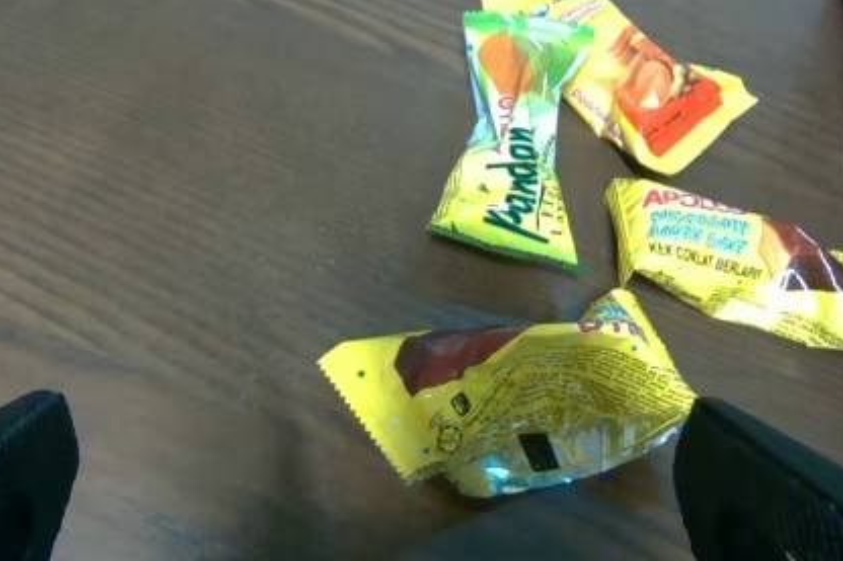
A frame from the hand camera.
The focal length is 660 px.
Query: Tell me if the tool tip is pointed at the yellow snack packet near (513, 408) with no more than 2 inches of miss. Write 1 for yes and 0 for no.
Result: 0
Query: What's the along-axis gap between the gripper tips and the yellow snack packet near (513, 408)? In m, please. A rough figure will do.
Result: 0.07 metres
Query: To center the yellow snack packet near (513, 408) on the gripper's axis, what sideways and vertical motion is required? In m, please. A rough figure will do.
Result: 0.04 metres to the right, then 0.06 metres down
